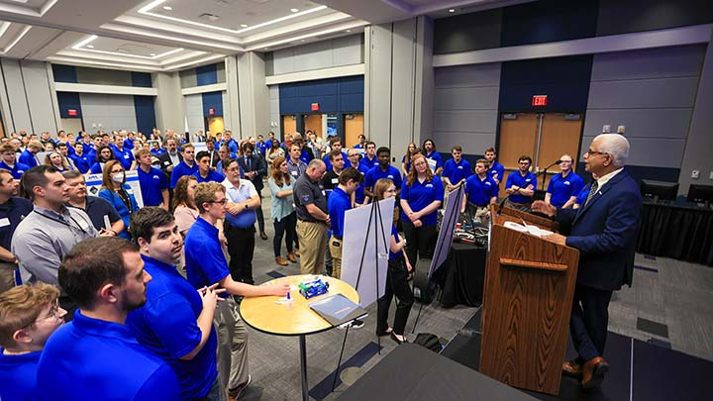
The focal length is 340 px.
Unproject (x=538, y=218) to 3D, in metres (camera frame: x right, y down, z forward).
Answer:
(1.32, 0.13, 2.47)

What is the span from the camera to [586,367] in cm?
216

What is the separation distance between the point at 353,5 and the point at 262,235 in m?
5.22

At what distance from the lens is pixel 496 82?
8.02 metres

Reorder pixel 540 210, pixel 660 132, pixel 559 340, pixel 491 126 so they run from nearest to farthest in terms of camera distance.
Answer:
pixel 559 340 → pixel 540 210 → pixel 660 132 → pixel 491 126

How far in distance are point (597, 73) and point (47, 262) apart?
8.68m

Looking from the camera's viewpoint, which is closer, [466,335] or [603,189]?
[603,189]

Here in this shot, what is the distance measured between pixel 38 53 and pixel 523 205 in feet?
55.2

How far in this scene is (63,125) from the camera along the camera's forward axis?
50.6 ft

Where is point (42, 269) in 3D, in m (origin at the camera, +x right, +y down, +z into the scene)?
(-1.95, 0.43, 2.11)

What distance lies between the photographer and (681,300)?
398cm

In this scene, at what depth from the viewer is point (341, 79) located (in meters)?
11.0

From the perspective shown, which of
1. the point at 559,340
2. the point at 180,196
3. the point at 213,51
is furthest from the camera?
the point at 213,51

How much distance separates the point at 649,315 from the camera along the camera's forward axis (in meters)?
3.69

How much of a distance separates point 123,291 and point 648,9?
8627 millimetres

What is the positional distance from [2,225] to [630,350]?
16.5ft

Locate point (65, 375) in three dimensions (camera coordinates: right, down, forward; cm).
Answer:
(-86, 52, 101)

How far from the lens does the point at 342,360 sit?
2975 mm

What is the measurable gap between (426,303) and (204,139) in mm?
12980

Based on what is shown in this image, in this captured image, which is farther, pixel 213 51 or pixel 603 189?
pixel 213 51

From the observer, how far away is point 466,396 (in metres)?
1.23

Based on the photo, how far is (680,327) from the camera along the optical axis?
3.45 m

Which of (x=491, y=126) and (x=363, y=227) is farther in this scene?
(x=491, y=126)
